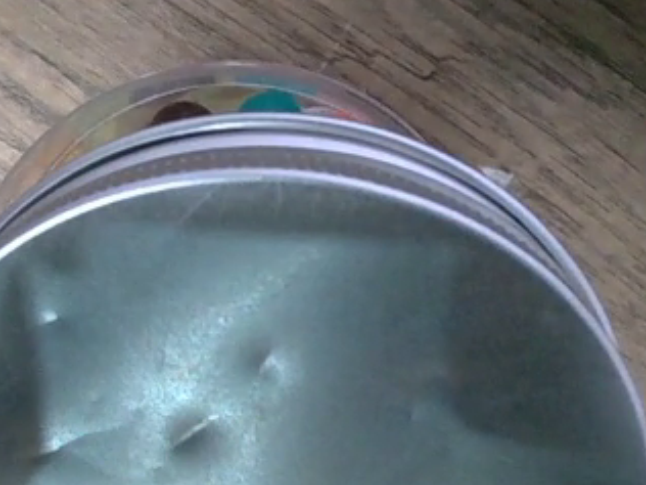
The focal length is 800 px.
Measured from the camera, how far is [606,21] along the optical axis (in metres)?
0.18

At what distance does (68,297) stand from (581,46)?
13.7cm

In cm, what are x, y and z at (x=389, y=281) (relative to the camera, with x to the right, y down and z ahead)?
(0.6, 0.4, 7.6)

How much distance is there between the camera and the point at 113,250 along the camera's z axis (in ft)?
0.24

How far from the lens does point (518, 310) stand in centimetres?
7.7

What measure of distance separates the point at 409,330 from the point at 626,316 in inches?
4.99

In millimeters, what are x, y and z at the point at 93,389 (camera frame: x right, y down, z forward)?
(-23, 15, 78)

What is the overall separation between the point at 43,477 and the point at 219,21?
0.12 meters

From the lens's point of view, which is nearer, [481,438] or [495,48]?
[481,438]

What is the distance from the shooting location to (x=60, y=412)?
7.8 cm

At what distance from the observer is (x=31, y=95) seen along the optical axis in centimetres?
17.1

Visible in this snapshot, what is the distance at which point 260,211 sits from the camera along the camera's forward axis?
7.4 cm

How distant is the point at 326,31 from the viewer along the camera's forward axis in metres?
0.17

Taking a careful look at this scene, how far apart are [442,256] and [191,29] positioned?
0.374 ft

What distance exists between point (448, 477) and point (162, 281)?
0.04 metres

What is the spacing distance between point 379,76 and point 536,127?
3.6 centimetres

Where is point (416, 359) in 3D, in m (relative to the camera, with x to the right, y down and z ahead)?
(0.009, 0.011, 0.078)

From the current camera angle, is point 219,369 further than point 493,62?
No

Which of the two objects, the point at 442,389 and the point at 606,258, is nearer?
the point at 442,389

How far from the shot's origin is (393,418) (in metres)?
0.08

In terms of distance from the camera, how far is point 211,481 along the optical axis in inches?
3.19
